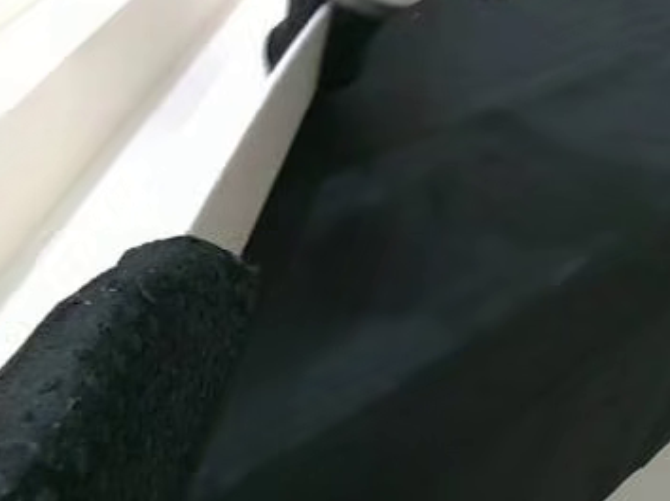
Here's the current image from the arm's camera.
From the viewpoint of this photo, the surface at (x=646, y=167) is 29.0 cm away.
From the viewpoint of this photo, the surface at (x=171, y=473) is 8.2 cm away.
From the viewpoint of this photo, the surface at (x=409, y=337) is 21.1 cm away.
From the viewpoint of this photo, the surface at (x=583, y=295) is 24.0 cm away.
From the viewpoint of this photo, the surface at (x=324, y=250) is 23.9 cm away.
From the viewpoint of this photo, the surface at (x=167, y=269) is 8.4 cm away.
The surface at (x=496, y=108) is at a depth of 31.5 cm.
